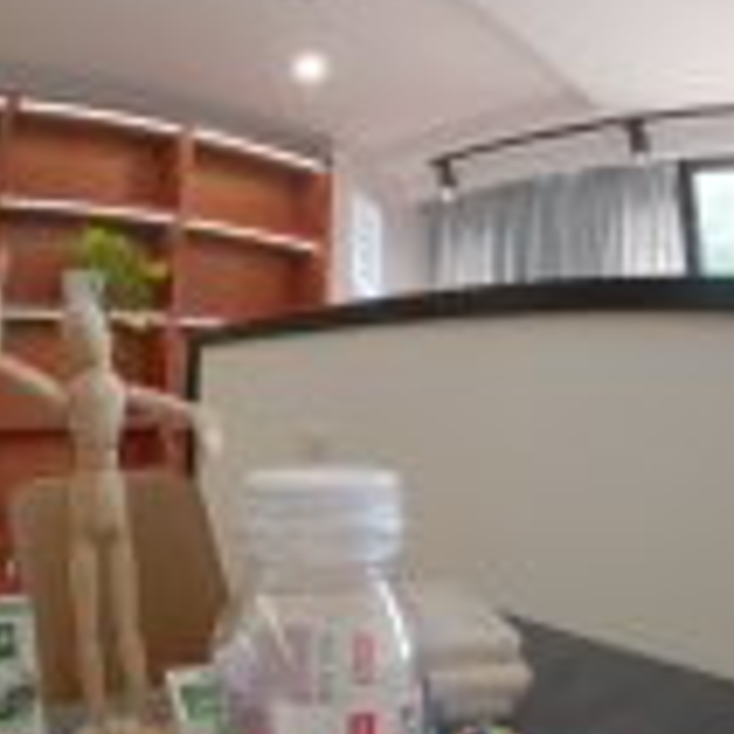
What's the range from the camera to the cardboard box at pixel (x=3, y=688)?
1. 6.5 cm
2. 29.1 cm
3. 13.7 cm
2.
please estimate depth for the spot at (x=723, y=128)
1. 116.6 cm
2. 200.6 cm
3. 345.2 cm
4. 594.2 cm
2.
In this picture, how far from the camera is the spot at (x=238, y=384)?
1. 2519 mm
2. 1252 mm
2.
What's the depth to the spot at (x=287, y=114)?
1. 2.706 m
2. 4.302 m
1.
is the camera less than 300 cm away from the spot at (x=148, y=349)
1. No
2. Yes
2.
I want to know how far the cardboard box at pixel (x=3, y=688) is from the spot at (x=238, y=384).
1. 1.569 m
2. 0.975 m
2.
